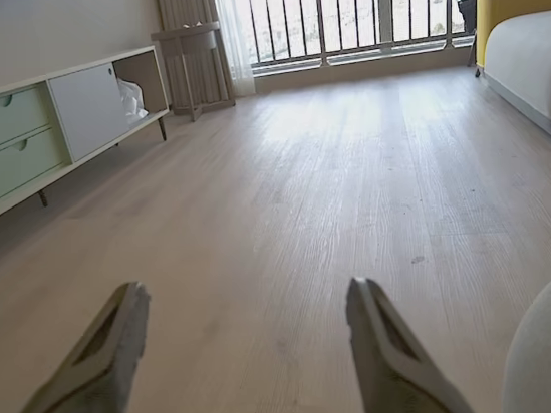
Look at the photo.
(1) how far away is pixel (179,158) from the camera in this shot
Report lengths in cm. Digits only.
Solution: 220.8
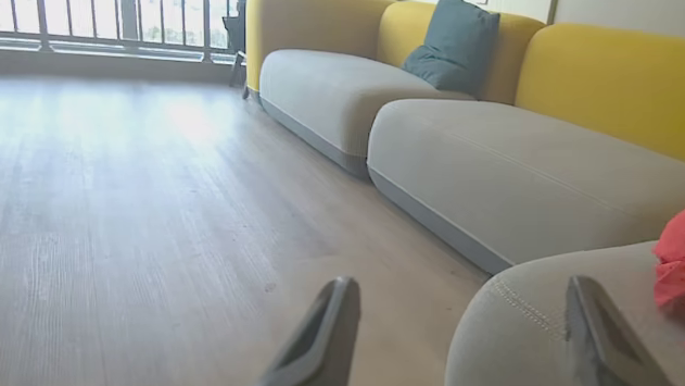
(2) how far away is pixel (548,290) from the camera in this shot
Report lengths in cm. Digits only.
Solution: 56.2
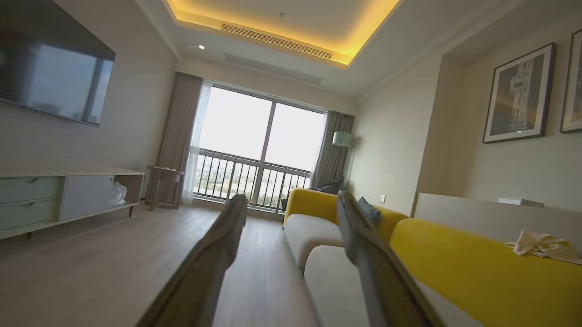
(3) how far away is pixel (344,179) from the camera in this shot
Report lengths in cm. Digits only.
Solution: 327.2
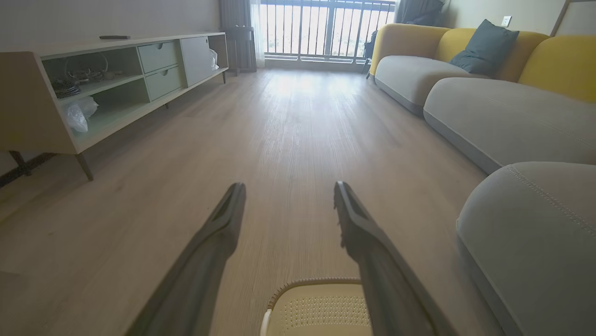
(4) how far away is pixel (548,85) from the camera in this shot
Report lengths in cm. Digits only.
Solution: 117.0
